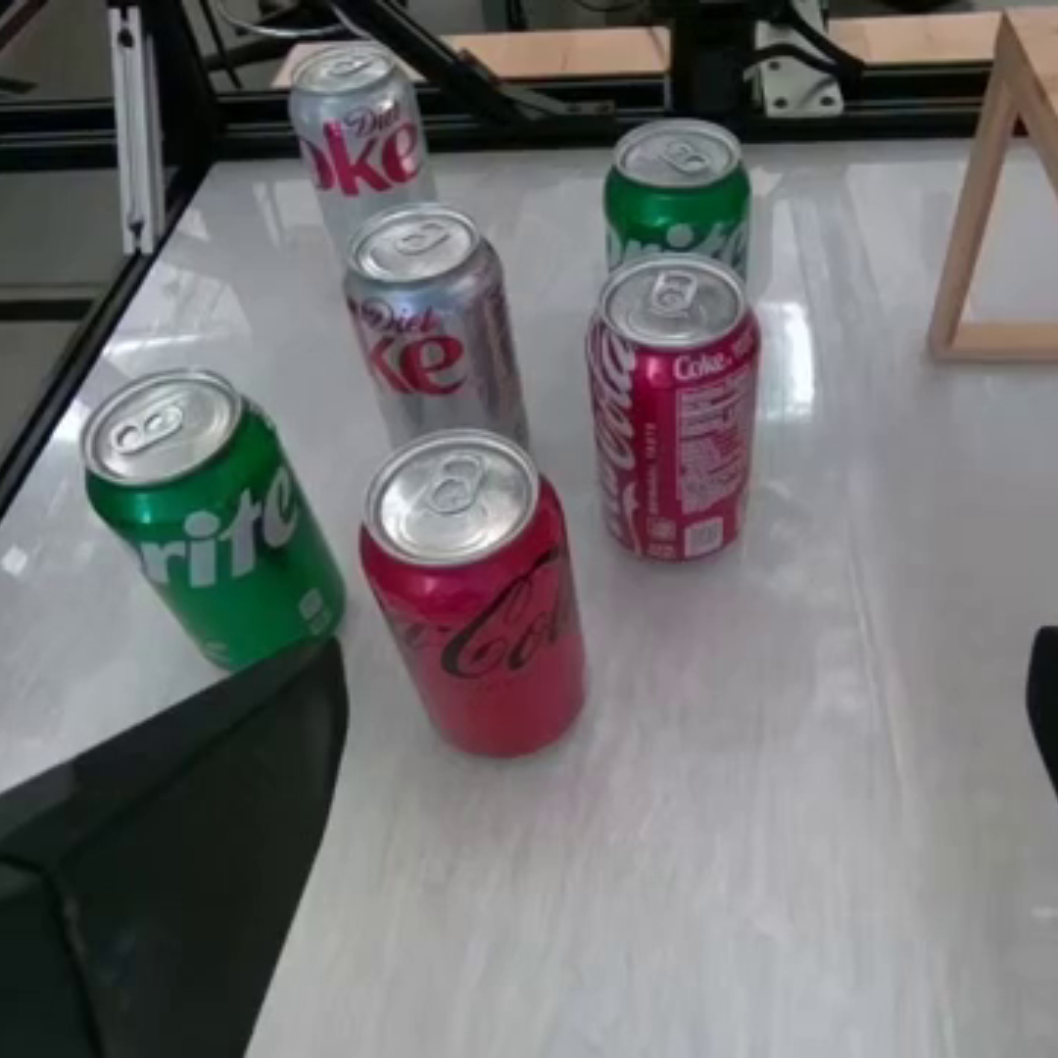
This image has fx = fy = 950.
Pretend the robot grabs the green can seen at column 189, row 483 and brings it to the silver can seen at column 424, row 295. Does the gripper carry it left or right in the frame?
Right.
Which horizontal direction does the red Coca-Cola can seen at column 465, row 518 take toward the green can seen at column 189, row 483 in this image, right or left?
Left.
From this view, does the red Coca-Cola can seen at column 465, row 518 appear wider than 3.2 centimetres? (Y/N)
Y.
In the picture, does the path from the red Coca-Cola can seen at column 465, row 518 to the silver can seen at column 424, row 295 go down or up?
Up.
